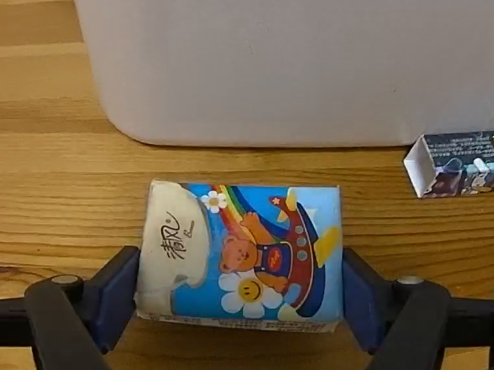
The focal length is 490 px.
(1) Which is farther out, the colourful tissue pack at (225, 255) or the dark small box at (443, 164)?
Solution: The dark small box.
(2) The colourful tissue pack at (225, 255) — how wide is it in reality? Spell it out.
Solution: Six centimetres.
